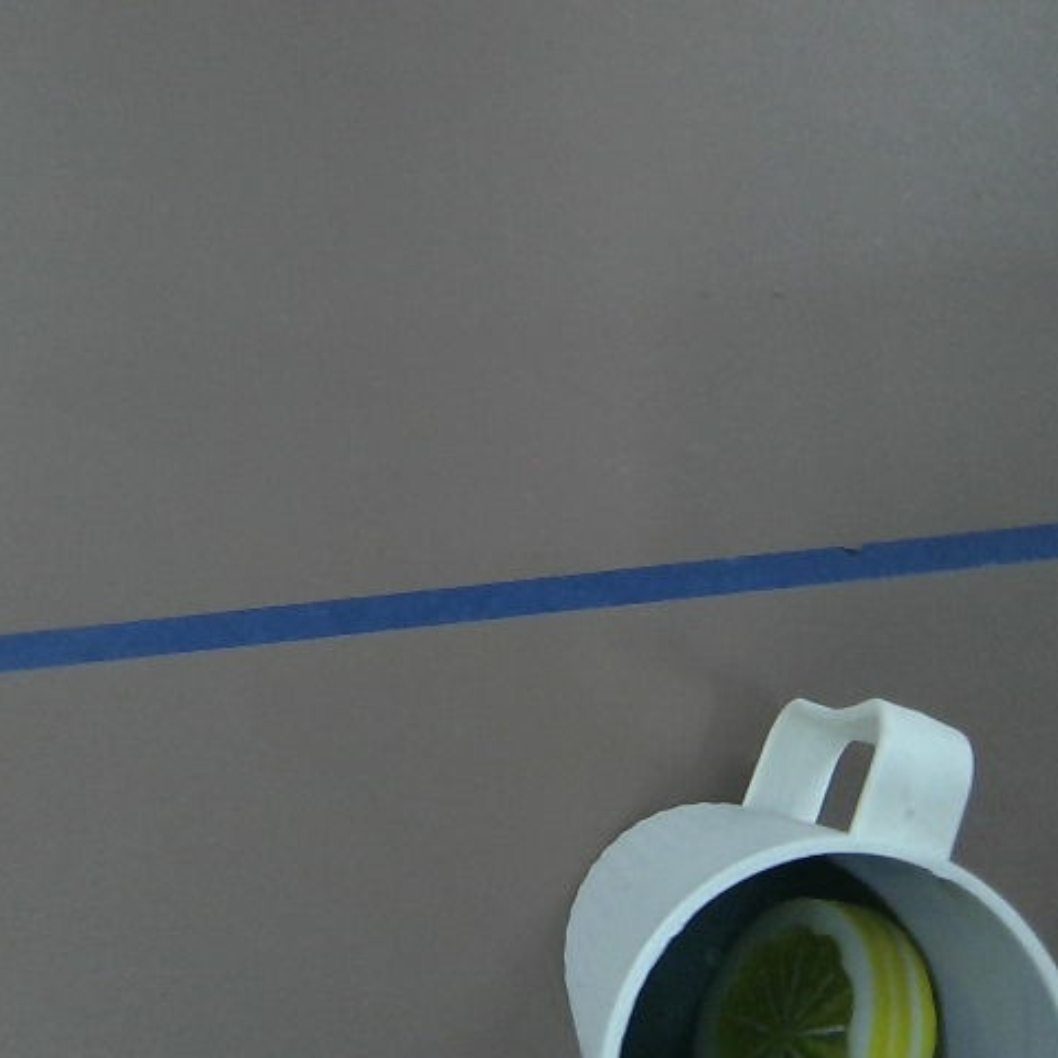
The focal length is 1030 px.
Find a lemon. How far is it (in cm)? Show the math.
Position in the image: (823, 979)
Opposite edges: (715, 978), (929, 978)
Apparent span = 929 - 715 = 214 px
True span: about 5.0 cm
Distance = focal length * true span / apparent span = 1030 * 5.0 / 214 = 24.1 cm
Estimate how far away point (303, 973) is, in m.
0.264
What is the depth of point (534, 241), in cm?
29.7
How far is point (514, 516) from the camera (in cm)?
28.4
